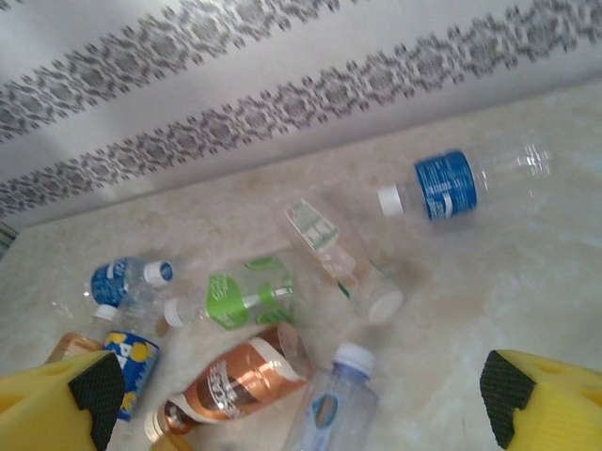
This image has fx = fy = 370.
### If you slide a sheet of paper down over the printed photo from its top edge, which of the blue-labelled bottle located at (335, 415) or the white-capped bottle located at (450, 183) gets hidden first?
The white-capped bottle

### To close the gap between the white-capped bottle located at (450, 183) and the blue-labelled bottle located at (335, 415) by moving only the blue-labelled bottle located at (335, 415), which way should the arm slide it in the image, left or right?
Right

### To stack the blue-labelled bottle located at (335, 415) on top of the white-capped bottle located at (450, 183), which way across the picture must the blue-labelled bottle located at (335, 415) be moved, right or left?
Right

